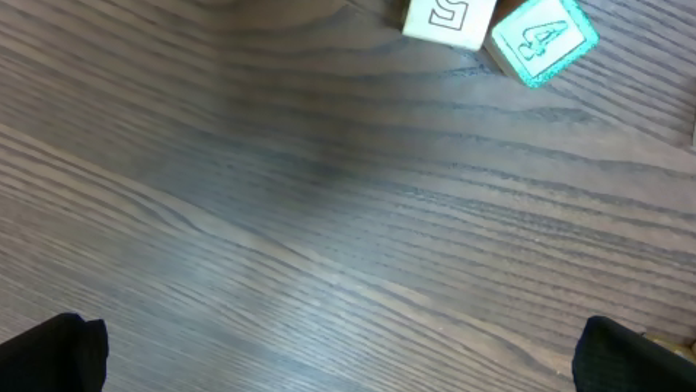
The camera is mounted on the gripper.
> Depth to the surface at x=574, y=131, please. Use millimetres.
Approx. 221mm.
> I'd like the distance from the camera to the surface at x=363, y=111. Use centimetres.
Approx. 22.2cm.
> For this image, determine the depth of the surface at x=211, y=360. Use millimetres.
Approx. 286mm.
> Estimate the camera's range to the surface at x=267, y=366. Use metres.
Approx. 0.285m.
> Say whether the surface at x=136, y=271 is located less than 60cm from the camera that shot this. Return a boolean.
True
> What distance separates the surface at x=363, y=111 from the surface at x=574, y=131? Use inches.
Approx. 3.8in.
